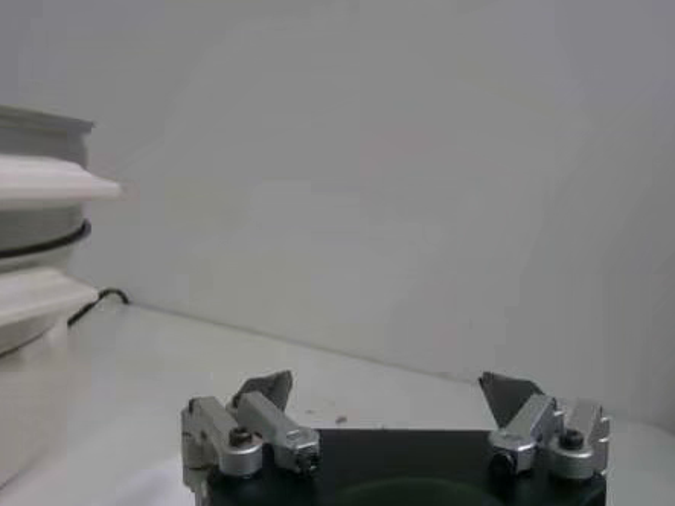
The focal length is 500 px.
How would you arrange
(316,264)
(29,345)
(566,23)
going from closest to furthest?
(29,345) → (566,23) → (316,264)

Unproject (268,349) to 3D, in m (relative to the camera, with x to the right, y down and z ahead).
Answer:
(-0.078, 0.112, 0.578)

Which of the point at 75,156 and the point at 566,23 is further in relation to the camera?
the point at 566,23

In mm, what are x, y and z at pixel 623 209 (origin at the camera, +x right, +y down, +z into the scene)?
(301, -45, 506)

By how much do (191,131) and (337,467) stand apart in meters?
0.544

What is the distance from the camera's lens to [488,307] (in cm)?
55.4

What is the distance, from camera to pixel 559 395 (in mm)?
551

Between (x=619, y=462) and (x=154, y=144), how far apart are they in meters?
0.613

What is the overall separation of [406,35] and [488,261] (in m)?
0.259

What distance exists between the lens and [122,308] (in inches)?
25.24

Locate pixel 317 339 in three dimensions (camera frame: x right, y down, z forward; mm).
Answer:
(-23, 105, 606)

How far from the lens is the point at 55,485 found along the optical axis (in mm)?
318

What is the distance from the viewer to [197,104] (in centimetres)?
60.8

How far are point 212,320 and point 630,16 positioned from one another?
0.571 meters

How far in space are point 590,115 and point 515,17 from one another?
12.6 centimetres

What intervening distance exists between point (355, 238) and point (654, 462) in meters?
0.375

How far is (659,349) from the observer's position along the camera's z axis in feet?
1.702

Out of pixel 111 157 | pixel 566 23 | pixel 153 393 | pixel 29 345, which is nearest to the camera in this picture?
pixel 29 345

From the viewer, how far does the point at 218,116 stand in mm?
603

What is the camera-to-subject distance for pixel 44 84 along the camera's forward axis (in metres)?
0.656

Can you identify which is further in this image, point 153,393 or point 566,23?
point 566,23

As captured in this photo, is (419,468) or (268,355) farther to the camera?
(268,355)

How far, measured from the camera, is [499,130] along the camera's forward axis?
20.63 inches
